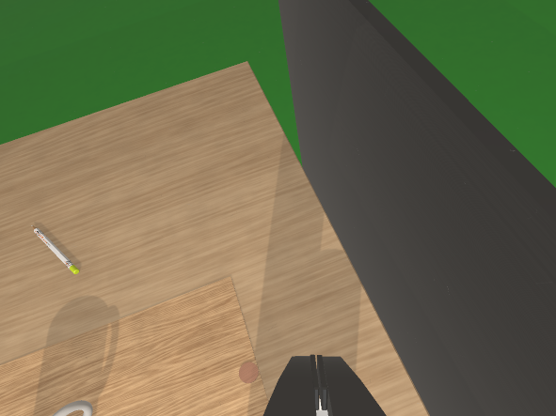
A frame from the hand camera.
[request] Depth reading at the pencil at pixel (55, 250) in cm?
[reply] 62.9 cm.
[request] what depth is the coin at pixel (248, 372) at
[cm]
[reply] 48.4 cm.
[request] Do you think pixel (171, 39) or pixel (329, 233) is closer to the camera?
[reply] Pixel (329, 233).
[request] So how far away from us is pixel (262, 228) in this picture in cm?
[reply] 60.4 cm.
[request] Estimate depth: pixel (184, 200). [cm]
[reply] 65.8 cm.
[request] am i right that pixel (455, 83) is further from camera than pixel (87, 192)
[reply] Yes.
